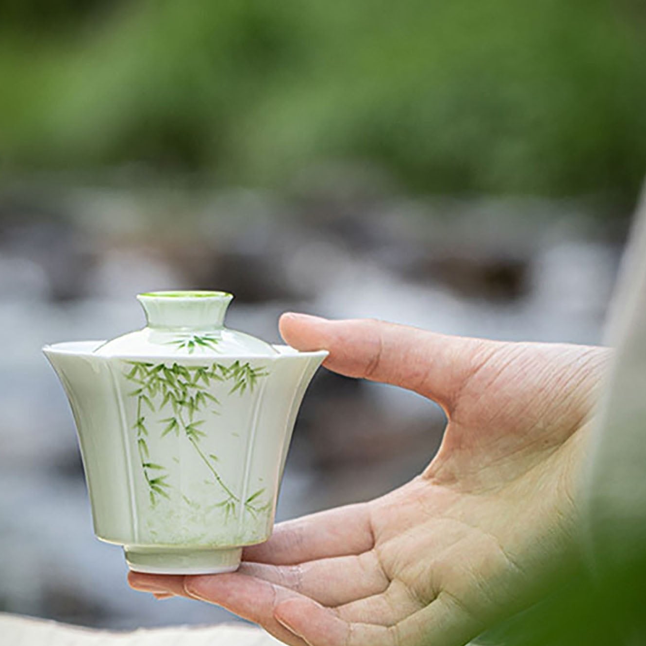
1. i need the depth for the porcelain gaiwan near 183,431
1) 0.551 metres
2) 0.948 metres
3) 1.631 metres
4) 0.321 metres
1
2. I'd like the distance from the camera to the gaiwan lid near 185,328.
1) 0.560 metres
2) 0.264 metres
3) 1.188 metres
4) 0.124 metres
1
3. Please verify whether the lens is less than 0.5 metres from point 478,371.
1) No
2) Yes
1
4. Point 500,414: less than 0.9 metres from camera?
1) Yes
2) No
1
